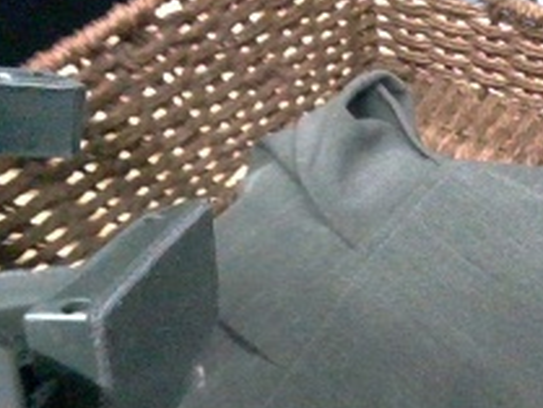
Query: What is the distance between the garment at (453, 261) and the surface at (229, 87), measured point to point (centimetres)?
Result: 14.0
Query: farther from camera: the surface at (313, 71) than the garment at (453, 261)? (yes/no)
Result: Yes
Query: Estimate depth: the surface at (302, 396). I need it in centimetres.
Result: 18.0
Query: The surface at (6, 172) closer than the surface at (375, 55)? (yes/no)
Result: Yes
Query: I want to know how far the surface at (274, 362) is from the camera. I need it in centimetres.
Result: 19.0
